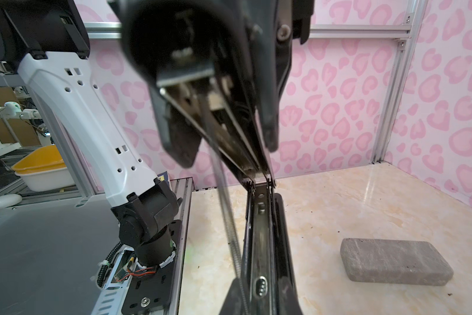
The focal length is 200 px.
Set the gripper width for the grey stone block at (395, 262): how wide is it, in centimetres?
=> 7.2
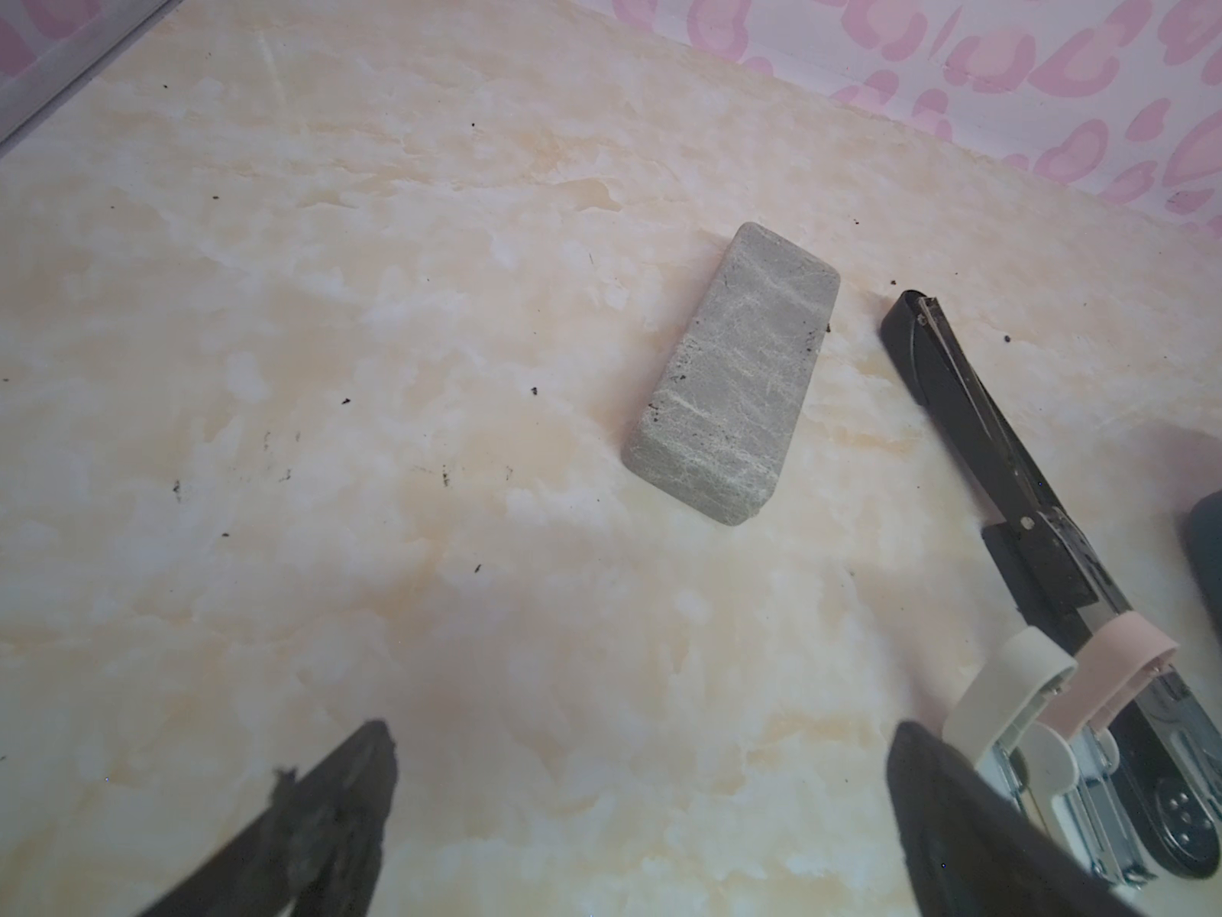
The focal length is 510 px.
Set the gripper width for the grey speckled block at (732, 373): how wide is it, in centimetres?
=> 6.4
